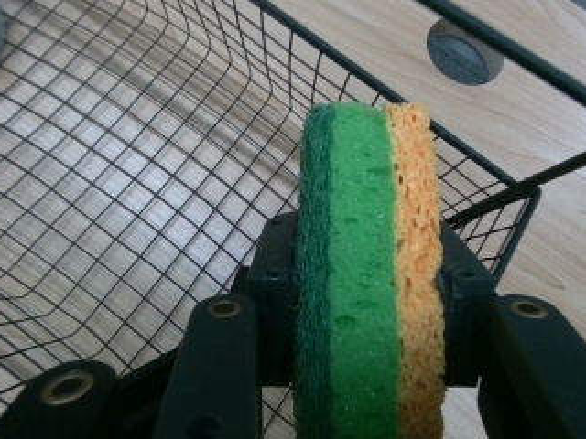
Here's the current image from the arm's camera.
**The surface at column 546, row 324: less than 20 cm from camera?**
Yes.

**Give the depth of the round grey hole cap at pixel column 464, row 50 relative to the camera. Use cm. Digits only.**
24.6

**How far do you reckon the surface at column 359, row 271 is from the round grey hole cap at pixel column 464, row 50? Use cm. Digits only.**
23.1

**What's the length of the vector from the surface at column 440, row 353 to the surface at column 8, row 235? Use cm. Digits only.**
18.8

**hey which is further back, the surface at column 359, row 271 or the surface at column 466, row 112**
surface at column 466, row 112

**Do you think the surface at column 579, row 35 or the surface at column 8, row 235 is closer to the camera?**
surface at column 8, row 235

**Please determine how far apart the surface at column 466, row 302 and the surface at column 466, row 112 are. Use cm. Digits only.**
17.9

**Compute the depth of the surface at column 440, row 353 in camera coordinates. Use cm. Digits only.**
6.9

